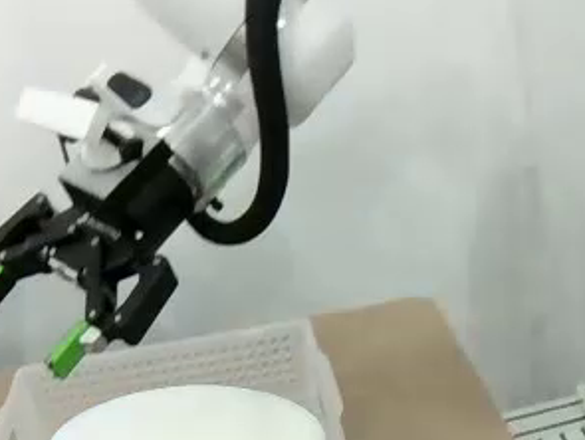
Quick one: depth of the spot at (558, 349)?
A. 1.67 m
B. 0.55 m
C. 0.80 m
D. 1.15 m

A

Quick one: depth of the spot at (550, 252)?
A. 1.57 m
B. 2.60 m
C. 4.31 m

A

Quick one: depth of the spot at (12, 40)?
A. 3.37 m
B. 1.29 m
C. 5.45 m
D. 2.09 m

B

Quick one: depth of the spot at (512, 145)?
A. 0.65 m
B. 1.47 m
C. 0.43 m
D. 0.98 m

B

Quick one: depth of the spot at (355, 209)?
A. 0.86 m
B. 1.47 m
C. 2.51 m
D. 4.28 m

B

